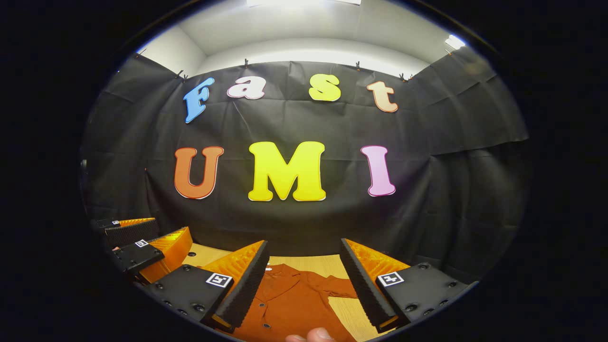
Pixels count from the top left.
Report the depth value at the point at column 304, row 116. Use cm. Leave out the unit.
74
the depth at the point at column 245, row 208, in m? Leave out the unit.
0.66
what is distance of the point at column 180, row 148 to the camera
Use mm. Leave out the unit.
623
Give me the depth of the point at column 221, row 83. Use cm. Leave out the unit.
68
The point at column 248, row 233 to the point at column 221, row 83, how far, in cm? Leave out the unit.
100
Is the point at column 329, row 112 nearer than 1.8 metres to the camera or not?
yes
